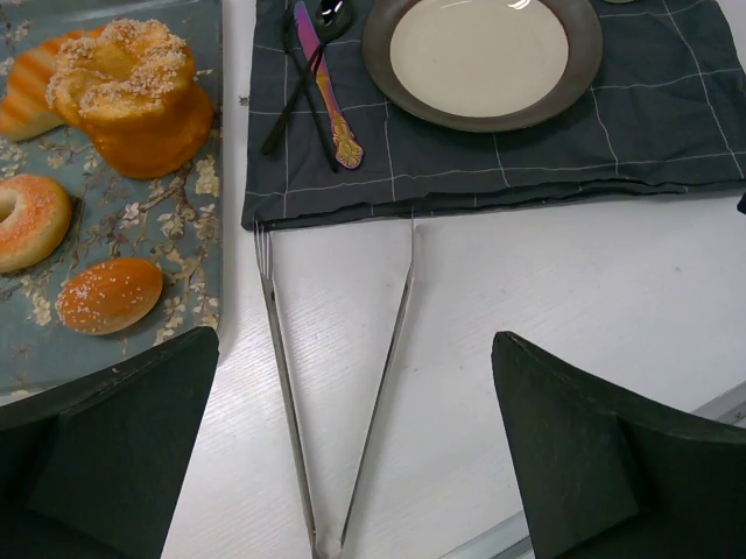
If the donut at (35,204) were removed, would the number of items to the right of the gripper, from the camera's view, go down?
a: no b: yes
a
Moving the dark placemat at (656,128) away from the photo's centre by pulling: which side is the puller on, right or left?
a: right b: left
a
Counting pixel columns from the left edge, does the donut come before the middle column?
a: yes b: no
a
